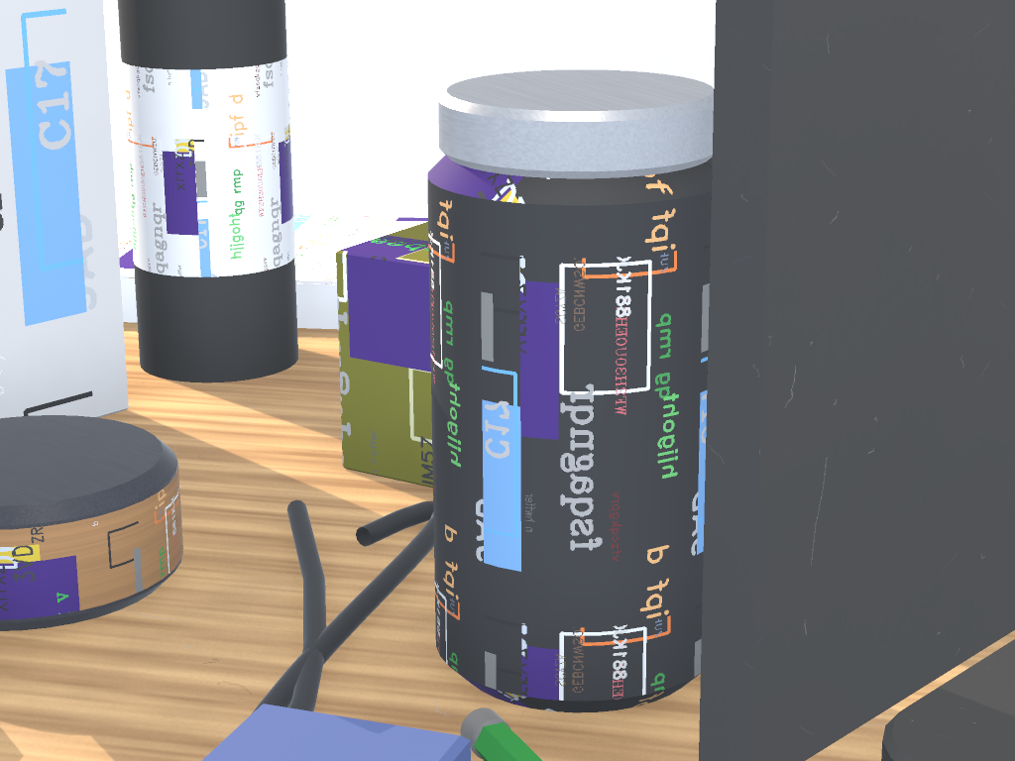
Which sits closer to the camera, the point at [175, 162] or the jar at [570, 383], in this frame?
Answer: The jar at [570, 383].
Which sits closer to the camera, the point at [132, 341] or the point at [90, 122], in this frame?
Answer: The point at [90, 122].
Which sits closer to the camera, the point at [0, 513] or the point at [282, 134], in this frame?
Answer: The point at [0, 513].
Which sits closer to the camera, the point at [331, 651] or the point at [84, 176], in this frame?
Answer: The point at [331, 651].
